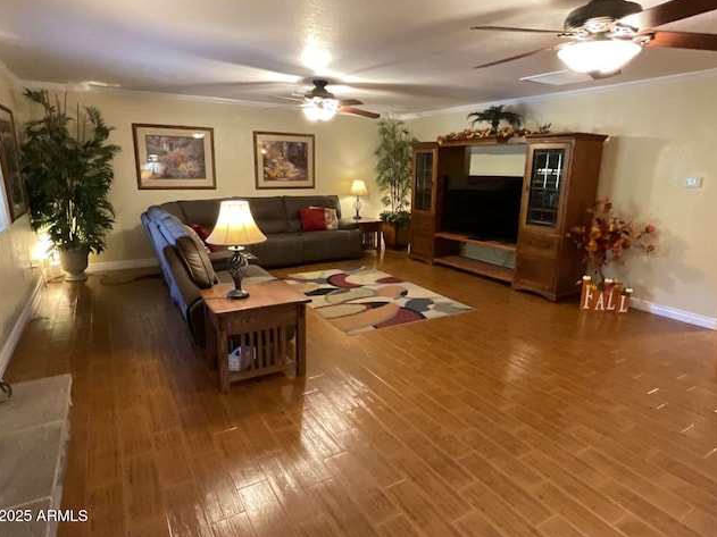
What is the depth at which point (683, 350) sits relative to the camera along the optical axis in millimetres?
3523

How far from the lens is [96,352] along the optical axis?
329 centimetres

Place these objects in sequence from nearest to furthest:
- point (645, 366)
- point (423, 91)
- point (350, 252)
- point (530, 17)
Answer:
point (530, 17)
point (645, 366)
point (423, 91)
point (350, 252)

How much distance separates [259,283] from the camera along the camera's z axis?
3267mm

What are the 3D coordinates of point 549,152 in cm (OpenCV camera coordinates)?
(206, -125, 464)

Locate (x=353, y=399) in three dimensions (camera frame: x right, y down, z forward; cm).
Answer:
(-3, 82, 269)

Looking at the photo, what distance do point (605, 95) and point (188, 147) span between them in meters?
5.22

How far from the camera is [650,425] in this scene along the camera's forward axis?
2474mm

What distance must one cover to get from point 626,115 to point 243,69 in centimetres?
387

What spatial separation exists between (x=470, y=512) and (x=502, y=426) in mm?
712

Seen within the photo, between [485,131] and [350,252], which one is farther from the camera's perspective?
[350,252]

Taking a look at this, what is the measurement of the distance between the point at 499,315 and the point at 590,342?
0.86 m

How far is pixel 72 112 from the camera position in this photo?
529 cm

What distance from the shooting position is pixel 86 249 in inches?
205

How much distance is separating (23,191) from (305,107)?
3.04 metres

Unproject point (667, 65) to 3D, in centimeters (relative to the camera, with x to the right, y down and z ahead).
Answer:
(260, -171, 362)

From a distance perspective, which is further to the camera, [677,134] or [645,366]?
[677,134]

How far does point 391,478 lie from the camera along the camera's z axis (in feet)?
6.62

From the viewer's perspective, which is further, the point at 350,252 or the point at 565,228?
the point at 350,252

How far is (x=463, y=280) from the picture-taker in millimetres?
5495

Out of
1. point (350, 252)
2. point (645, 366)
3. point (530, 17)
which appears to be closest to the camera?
point (530, 17)

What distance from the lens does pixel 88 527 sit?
67.9 inches

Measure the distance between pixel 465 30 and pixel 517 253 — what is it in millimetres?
2928
